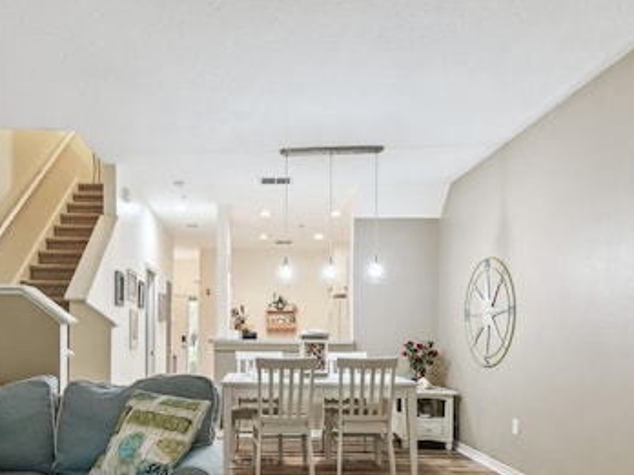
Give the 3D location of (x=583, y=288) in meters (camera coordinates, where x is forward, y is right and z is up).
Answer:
(4.02, 1.73, -0.35)

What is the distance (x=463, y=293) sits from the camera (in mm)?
6191

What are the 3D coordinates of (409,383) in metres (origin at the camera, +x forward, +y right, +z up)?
(4.94, 0.77, -1.25)

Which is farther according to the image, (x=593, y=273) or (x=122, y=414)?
(x=593, y=273)

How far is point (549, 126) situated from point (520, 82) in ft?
2.28

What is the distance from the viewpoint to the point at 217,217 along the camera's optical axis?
7.69m

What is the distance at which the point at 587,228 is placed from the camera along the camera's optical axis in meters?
4.02

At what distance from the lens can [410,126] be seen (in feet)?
15.9

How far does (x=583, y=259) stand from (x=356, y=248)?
10.9 feet

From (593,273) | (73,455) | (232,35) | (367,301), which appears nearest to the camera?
(73,455)

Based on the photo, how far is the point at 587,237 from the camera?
4013mm

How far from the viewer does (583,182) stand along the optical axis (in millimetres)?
4103

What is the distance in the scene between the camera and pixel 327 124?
15.7 ft

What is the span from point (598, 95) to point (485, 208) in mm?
1910

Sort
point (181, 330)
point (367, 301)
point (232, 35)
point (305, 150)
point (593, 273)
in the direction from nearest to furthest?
point (232, 35) → point (593, 273) → point (305, 150) → point (367, 301) → point (181, 330)

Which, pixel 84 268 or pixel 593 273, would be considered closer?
pixel 593 273

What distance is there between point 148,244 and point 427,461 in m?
4.66

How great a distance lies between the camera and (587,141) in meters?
4.09

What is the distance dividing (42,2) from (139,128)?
191 centimetres

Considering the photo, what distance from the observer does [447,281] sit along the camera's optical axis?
6699mm

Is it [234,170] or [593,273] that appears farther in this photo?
[234,170]

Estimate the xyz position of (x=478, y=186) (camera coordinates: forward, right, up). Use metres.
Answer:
(6.00, 1.55, 0.47)

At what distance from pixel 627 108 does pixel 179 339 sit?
32.5 ft
